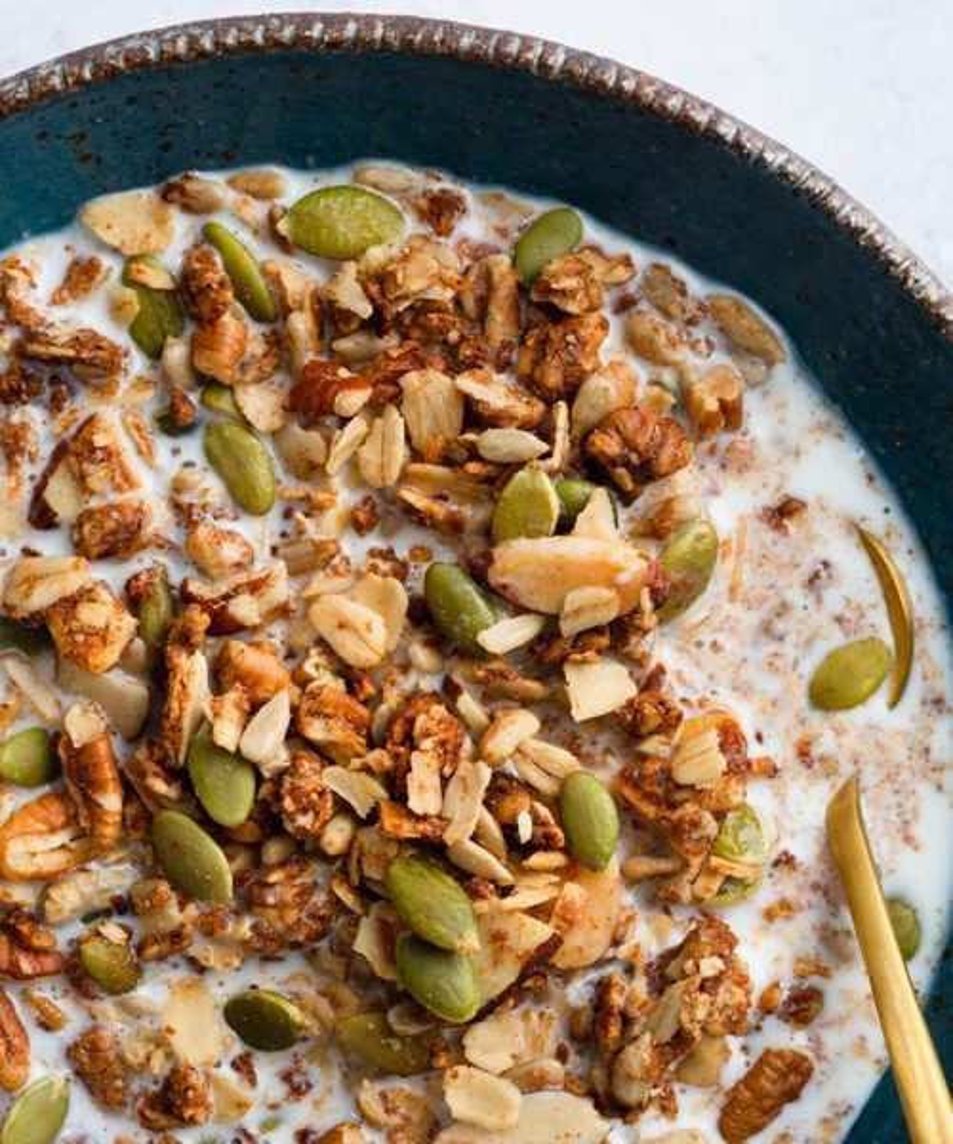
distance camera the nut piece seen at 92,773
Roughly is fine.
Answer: 13 inches
